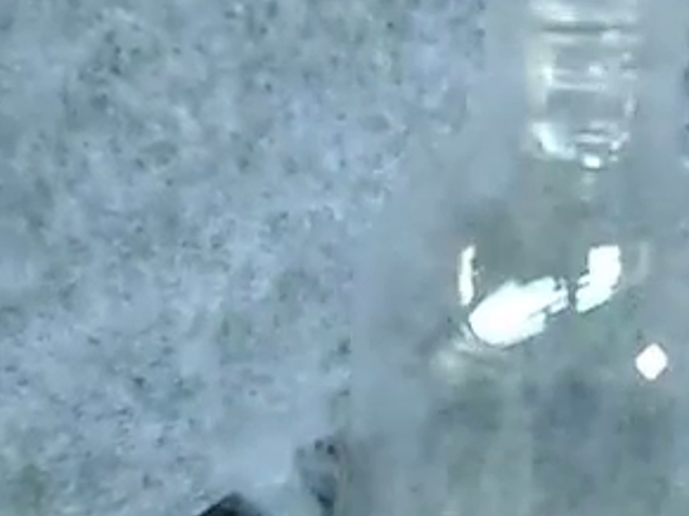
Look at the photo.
| distance point (282, 100) to point (150, 431) (centimeters) | 5 |
| distance point (39, 292) to point (675, 427) (centimeters) | 8 |
| distance point (84, 145) to point (432, 424) (centimeters) | 5 |
